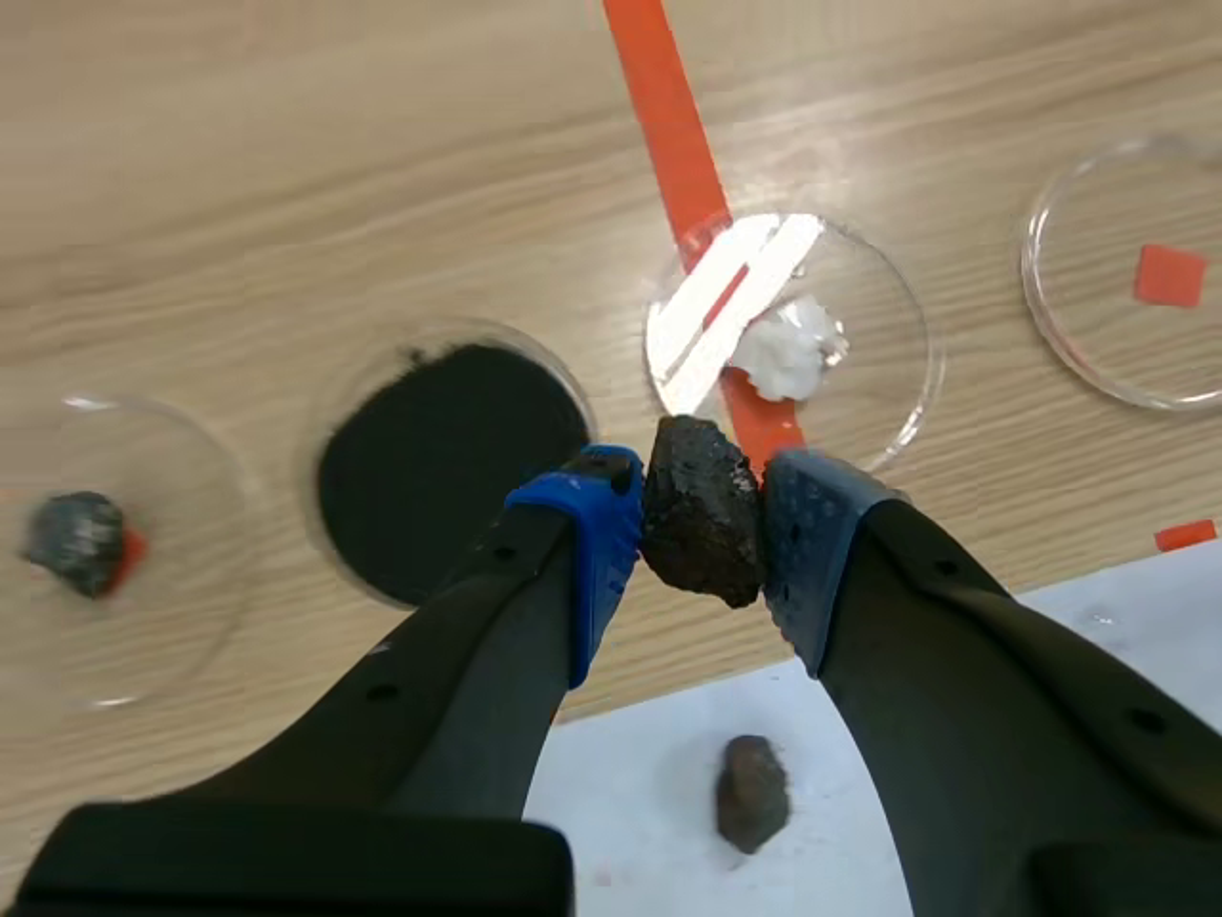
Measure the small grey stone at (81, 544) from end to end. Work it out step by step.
Actual size ≈ 2.5 cm
Edge pixels: (59, 579), (111, 501)
Apparent size = √((111 - 59)² + (579 - 501)²) = 94 px
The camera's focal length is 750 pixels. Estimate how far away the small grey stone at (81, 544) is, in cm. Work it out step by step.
Depth = focal length · actual size / apparent size = 750 · 2.5 / 94 = 19.9 cm
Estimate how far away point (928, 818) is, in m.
0.09
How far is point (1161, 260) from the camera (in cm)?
24.6
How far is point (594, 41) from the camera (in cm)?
25.7
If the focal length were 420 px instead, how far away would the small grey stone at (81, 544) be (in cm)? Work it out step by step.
Depth = focal length · actual size / apparent size = 420 · 2.5 / 94 = 11.2 cm
